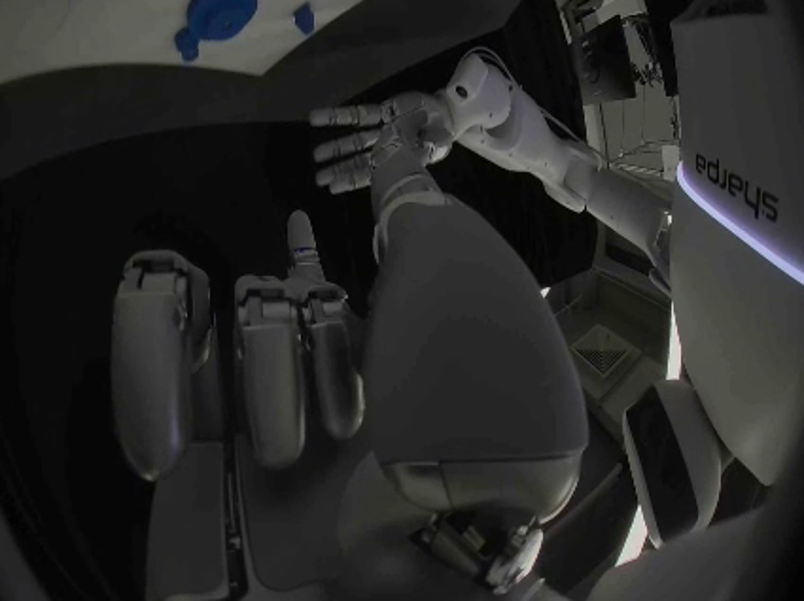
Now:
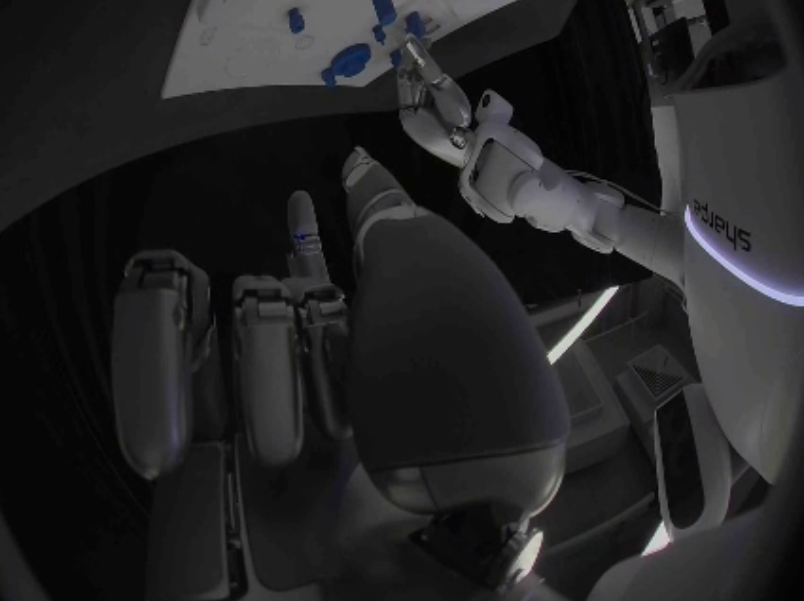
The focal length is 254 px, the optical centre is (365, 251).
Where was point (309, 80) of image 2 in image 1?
[162, 52]
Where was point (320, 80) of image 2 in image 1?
[184, 54]
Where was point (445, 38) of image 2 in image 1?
out of view
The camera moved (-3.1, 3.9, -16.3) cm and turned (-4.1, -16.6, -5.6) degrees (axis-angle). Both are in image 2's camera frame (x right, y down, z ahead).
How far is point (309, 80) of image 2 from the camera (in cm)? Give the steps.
Match in image 1: (162, 52)
Lens distortion: too large to triangulate
Depth: about 35.8 cm
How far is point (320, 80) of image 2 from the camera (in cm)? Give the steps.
Match in image 1: (184, 54)
Lens distortion: too large to triangulate
Depth: about 37.6 cm
